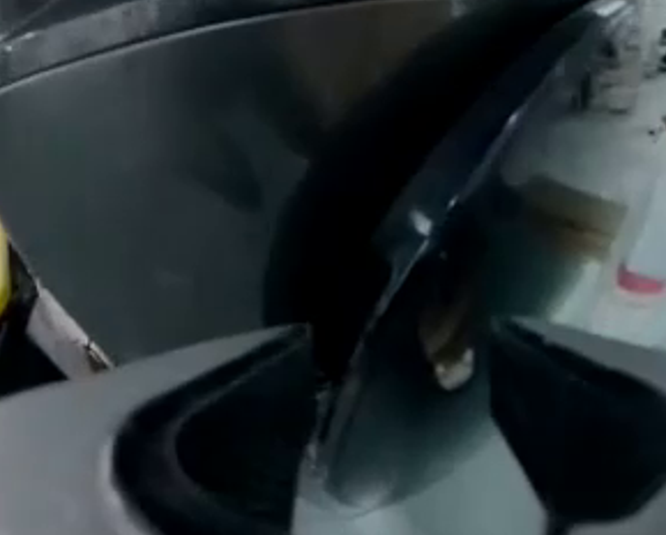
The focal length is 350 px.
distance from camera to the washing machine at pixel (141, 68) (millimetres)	89
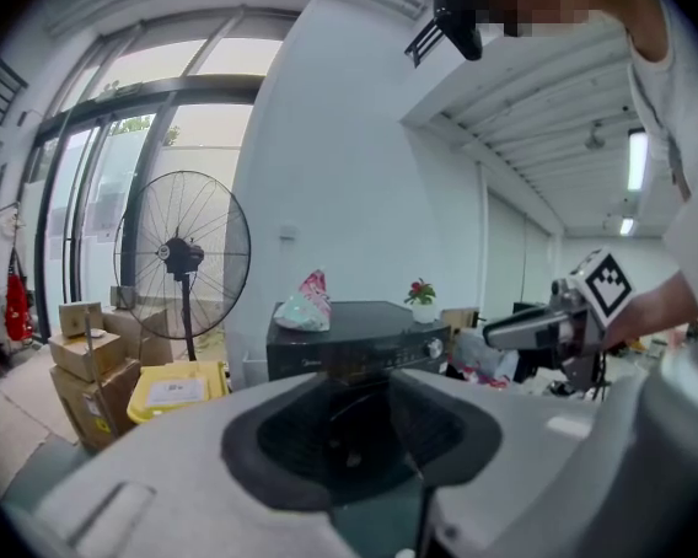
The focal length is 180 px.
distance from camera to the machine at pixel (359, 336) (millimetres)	478
